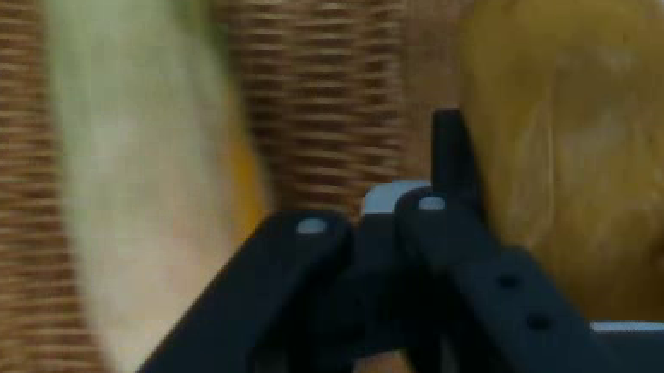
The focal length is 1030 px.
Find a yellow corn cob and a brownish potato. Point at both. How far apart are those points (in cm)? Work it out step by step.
Yellow corn cob: pixel (163, 173), depth ≈ 26.7 cm
Brownish potato: pixel (596, 110), depth ≈ 15.9 cm
Gap across the image ≈ 9.6 cm
Depth gap = 26.7 − 15.9 = 10.8 cm
Distance = √(gap across the image² + depth gap²) = √(9.6² + 10.8²) = 14.4 cm
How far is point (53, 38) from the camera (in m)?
0.286
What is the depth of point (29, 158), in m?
0.333
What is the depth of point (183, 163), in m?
0.269
